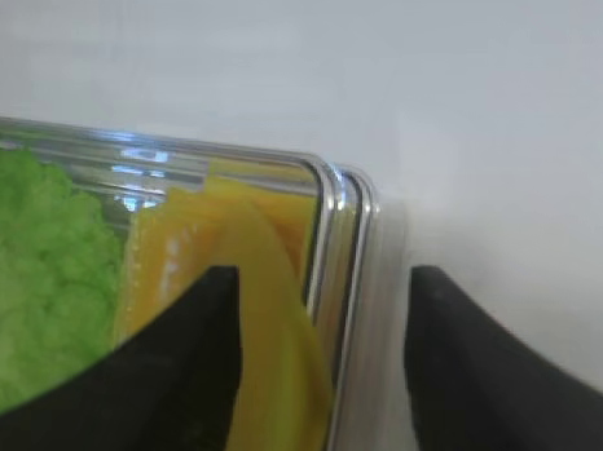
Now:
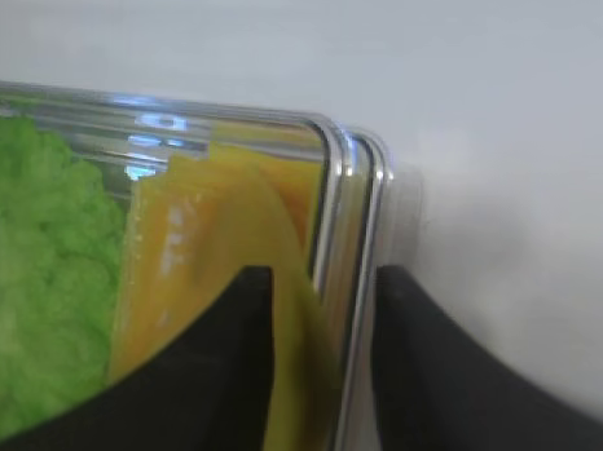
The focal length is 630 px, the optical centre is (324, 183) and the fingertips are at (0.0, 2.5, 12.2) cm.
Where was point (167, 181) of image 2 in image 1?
[165, 212]
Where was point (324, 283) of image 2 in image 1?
[316, 311]
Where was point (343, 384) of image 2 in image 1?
[333, 403]
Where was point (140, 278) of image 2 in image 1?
[137, 305]
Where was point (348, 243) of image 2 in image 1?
[339, 272]
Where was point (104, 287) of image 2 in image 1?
[101, 314]
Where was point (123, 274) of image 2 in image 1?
[120, 301]
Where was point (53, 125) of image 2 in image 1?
[55, 158]
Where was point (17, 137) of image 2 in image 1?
[19, 169]
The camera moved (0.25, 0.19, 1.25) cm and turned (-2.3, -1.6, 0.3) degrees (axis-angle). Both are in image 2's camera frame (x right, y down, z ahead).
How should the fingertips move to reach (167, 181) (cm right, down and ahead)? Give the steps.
In image 1: (165, 212)
Lens distortion: small
Corrected for the turn = (165, 212) rotated by (2.3, 1.6, -0.3) degrees = (184, 187)
Shift in x = 184 − 167 = 17 px
Pixels from centre = 184 − 324 = -140 px
Depth = (focal length × move right − pixels from centre × move ahead) / shift = (630 × 0.25 − (-140) × 1.25) / 17 = (157.5 − (-175)) / 17 = 332.5 / 17 = 19.6 cm
Right of the camera = (x − centre x) × depth / focal length = (167 − 324) × 19.6 / 630 = -4.9 cm
Down from the camera = (y − centre y) × depth / focal length = (181 − 183) × 19.6 / 630 = -0.1 cm
From the fingertips = (right, down, depth) − fingertips = (-4.9, -0.1, 19.6) − (0.0, 2.5, 12.2) = (-4.9, -2.6, 7.4) cm
Between the fingers? no
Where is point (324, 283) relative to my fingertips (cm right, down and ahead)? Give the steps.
In image 1: (316, 311)
Lens distortion: small, but the shift is too small to rely on once the turn is undone
Estimated depth ≈ 13.3 cm
Right of the camera = (x − centre x) × depth / focal length = (324 − 324) × 13.3 / 630 = 0.0 cm
Down from the camera = (y − centre y) × depth / focal length = (283 − 183) × 13.3 / 630 = 2.1 cm
From the fingertips = (right, down, depth) − fingertips = (0.0, 2.1, 13.3) − (0.0, 2.5, 12.2) = (0.0, -0.4, 1.1) cm
Between the fingers? maybe
